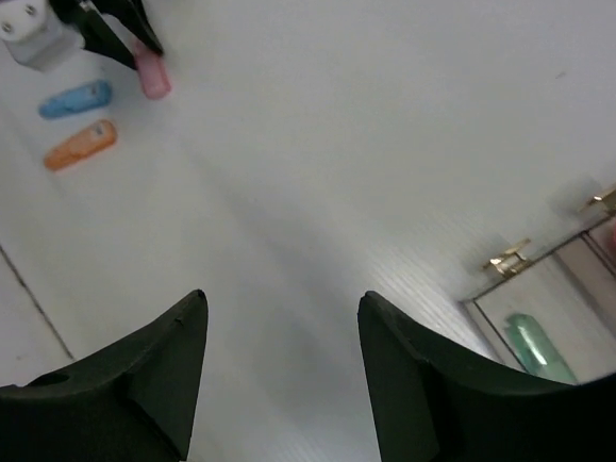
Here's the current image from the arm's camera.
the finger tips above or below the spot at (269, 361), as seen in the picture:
Above
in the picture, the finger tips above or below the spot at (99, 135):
Below
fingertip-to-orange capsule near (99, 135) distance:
35.2cm
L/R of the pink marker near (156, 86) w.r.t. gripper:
Left
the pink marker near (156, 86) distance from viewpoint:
41.7cm
